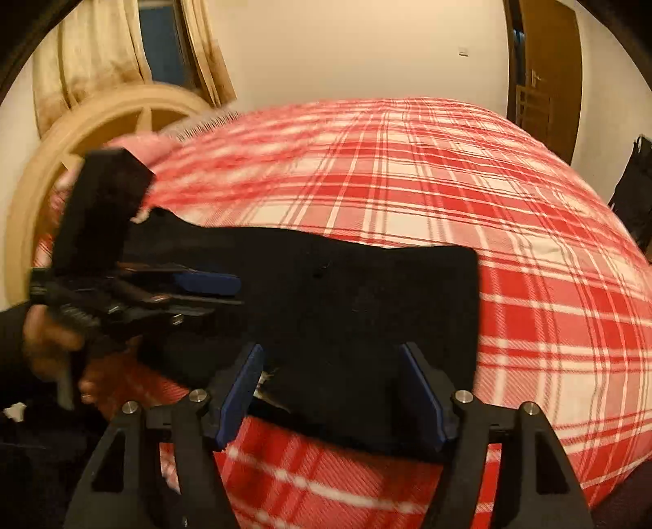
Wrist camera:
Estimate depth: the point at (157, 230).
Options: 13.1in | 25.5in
13.1in
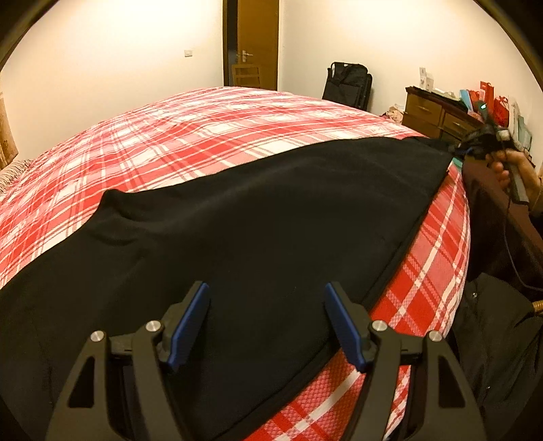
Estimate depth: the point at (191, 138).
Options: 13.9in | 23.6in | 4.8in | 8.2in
13.9in
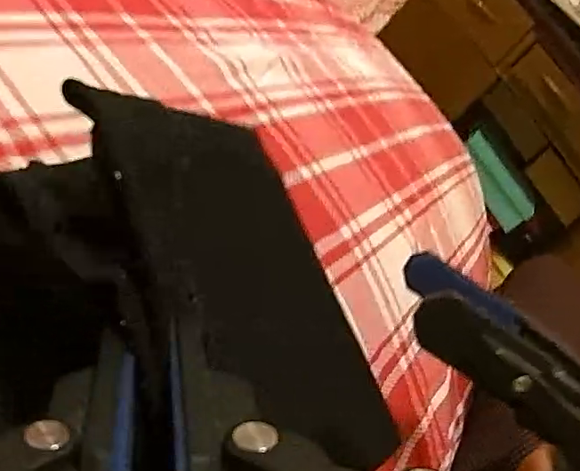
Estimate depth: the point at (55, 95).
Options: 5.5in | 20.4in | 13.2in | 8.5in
8.5in
